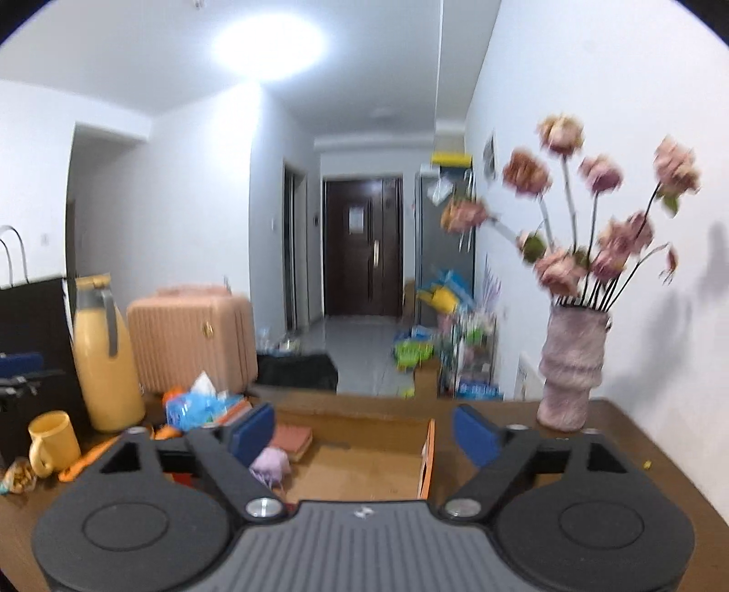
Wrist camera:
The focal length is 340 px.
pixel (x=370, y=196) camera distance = 186.5 inches
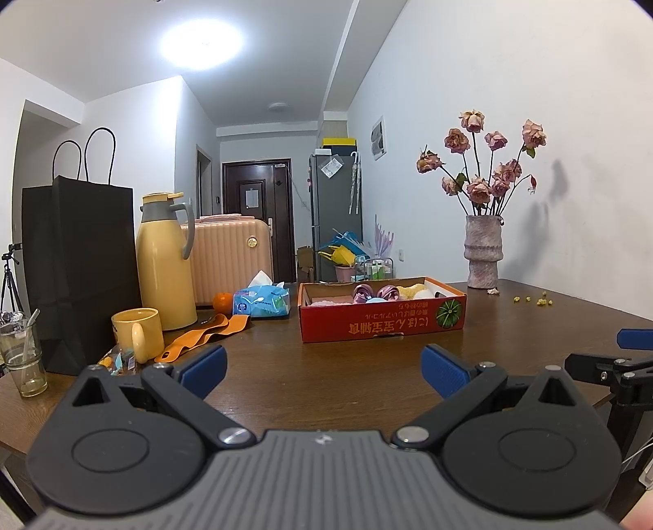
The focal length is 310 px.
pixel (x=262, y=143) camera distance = 192.2 inches
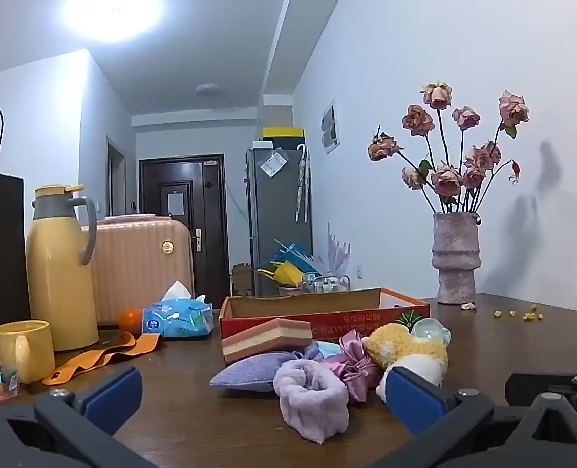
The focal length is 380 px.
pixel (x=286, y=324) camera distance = 17.9 inches
